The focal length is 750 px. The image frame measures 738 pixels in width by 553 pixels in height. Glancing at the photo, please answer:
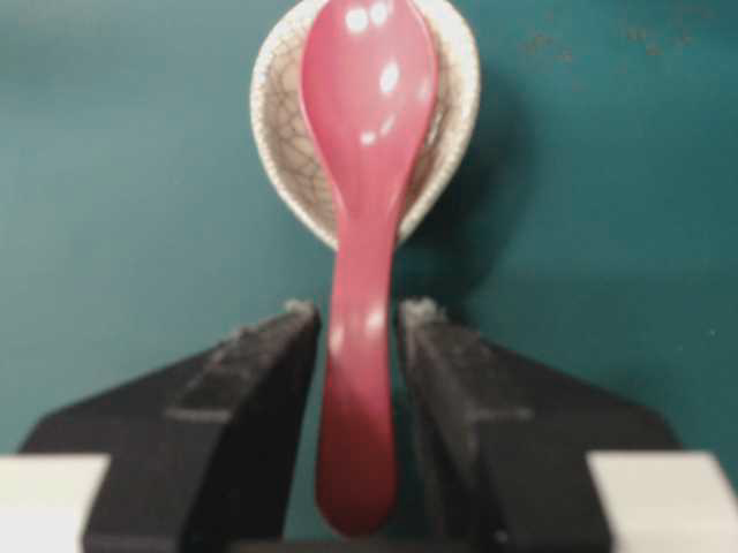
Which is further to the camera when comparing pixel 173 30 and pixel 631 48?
pixel 173 30

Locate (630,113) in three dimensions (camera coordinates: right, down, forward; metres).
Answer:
(0.079, -0.052, 0.224)

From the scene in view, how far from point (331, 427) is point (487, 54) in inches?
5.44

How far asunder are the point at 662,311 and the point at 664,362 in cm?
1.4

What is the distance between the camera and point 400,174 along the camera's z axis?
0.196 m

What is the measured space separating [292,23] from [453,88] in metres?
0.055

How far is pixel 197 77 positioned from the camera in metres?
0.260

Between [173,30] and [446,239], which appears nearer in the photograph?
[446,239]

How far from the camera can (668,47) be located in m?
0.232

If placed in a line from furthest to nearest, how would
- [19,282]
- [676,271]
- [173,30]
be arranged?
[173,30] > [19,282] > [676,271]

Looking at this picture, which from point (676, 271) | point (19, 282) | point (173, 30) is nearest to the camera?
point (676, 271)

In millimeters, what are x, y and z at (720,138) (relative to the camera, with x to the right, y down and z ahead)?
(102, -43, 215)

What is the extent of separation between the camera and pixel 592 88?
0.230 m

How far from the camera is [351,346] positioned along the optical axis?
0.582 ft

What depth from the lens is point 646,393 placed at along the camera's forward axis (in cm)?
18.6

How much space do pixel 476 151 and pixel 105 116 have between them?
12.9 centimetres

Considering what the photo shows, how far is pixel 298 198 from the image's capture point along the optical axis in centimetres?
20.5

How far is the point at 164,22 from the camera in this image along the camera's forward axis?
276 mm

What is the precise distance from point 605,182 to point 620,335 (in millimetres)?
48

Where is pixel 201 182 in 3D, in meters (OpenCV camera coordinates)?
(-0.052, -0.034, 0.240)

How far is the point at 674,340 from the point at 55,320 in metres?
0.175

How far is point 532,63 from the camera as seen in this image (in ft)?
0.781

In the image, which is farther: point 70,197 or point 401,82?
point 70,197
